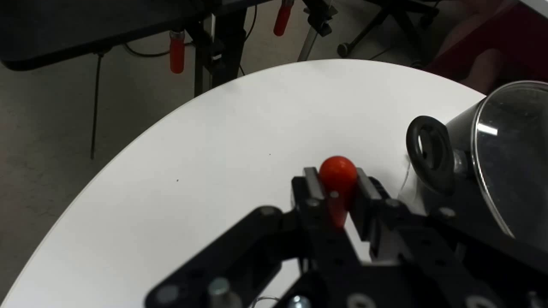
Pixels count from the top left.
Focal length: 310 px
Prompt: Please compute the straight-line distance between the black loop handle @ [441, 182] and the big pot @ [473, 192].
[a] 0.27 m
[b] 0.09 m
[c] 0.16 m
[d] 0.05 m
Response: d

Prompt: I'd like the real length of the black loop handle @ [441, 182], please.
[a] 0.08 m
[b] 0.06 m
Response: a

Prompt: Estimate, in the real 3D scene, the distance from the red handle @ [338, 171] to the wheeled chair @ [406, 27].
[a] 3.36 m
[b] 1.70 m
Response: b

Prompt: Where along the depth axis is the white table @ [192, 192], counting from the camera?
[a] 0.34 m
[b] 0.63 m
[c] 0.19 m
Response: a

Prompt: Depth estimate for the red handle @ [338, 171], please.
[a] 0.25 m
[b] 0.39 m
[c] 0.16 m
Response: c

